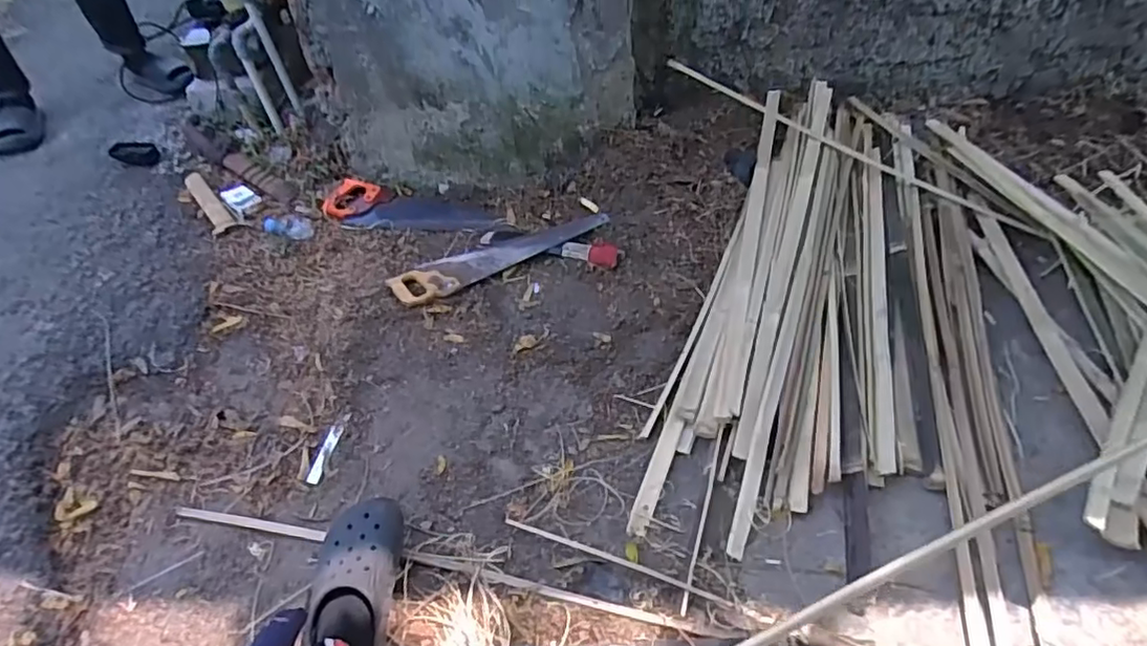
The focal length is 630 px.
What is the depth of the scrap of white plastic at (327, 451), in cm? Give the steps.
Opposite edges: (338, 424), (311, 485)
Real size: about 12.0 cm
Size in pixels = sqrt((338 - 311)^2 + (485 - 424)^2) = 67 px
Distance from the camera = focal length * real size / size in pixels = 630 * 12.0 / 67 = 112.8 cm
